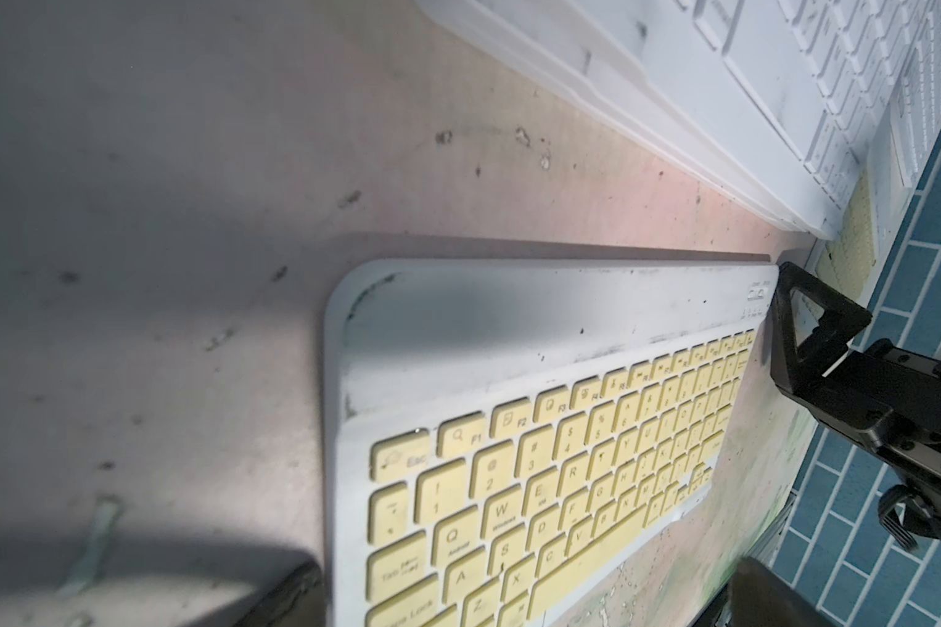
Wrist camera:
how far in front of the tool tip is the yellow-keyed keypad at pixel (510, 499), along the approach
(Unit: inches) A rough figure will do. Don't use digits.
one inch
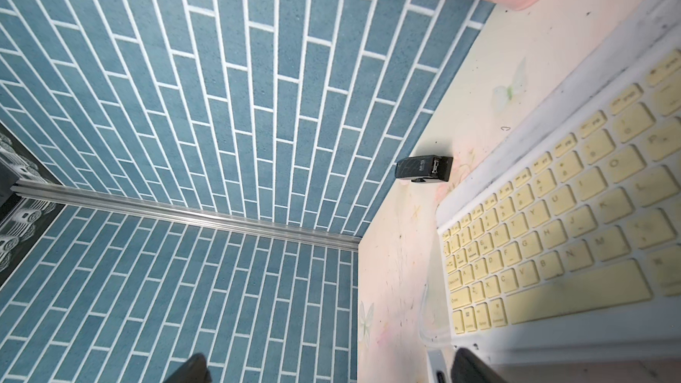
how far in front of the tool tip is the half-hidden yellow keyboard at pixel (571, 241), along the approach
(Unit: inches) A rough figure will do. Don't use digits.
three inches
